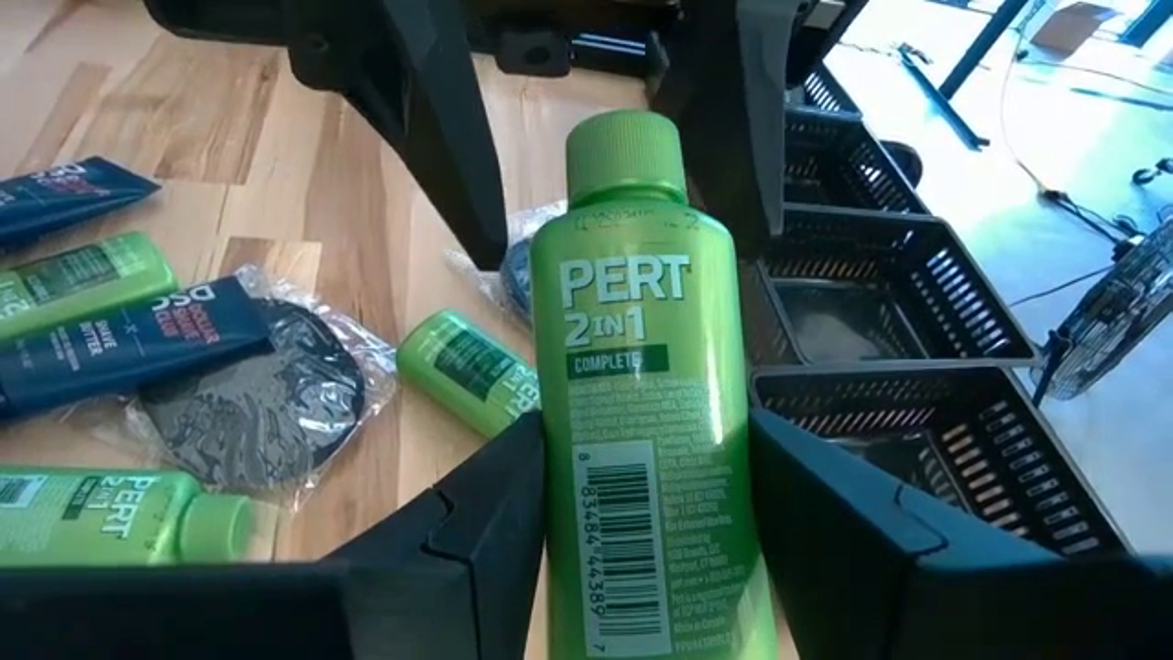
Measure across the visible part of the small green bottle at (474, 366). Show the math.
Real span: about 3.5 cm
Endpoints: (447, 405), (493, 341)
Span in the image = sqrt((493 - 447)^2 + (405 - 341)^2) = 79 px
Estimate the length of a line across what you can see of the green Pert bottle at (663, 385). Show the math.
Real span: about 3.4 cm
Endpoints: (542, 392), (744, 382)
Span in the image = sqrt((744 - 542)^2 + (392 - 382)^2) = 202 px
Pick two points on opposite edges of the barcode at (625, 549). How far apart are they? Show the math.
Real span: about 1.2 cm
Endpoints: (579, 553), (660, 547)
Span in the image = sqrt((660 - 579)^2 + (553 - 547)^2) = 81 px
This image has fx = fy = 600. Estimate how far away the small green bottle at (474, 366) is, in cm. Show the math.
Depth = focal length * real span / span in the image = 600 * 3.5 / 79 = 26.6 cm
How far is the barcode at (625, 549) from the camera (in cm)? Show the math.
Depth = focal length * real span / span in the image = 600 * 1.2 / 81 = 8.9 cm
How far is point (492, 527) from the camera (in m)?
0.066
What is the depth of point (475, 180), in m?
0.107
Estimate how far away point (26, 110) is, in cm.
31.4
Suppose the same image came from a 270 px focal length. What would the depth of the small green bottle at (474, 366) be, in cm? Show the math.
Depth = focal length * real span / span in the image = 270 * 3.5 / 79 = 12.0 cm
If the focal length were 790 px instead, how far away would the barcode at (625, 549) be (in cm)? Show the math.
Depth = focal length * real span / span in the image = 790 * 1.2 / 81 = 11.7 cm
